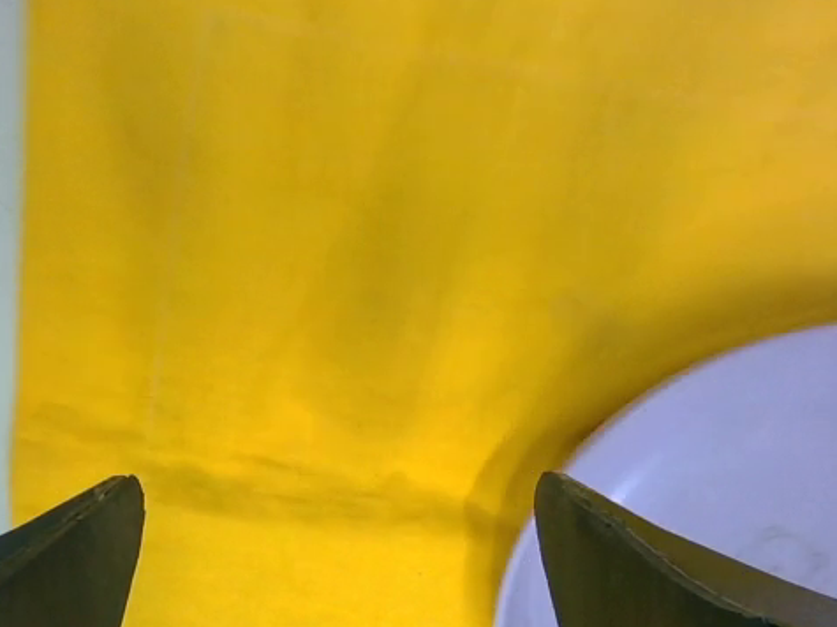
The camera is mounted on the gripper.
The plate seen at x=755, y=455, left of the hand or right of it? Reply in plain English.
Should be right.

Looking at this photo, what's the depth of the plate? Reply in plain English.
The plate sits about 216 mm away.

